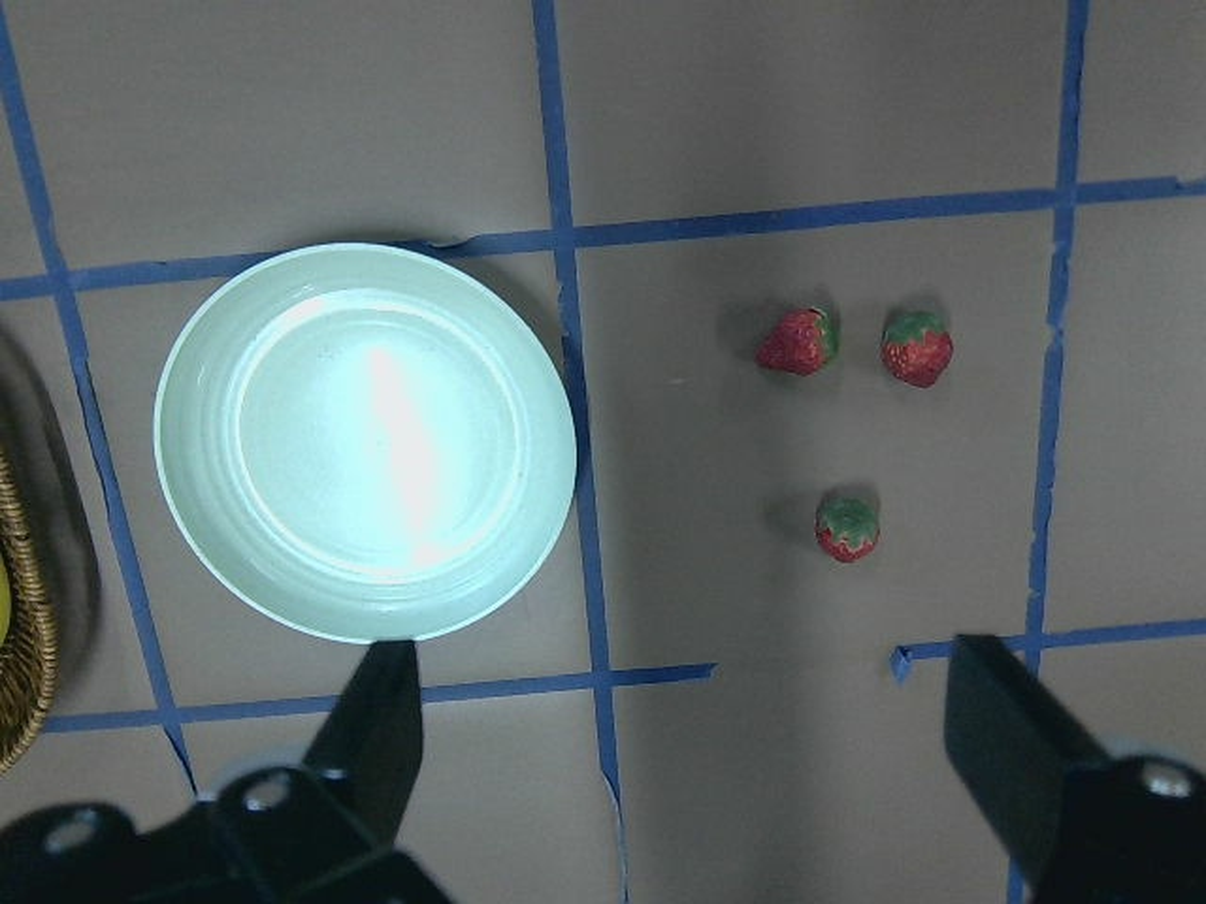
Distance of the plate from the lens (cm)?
~43.6 centimeters
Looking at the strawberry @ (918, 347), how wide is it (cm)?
~3.1 centimeters
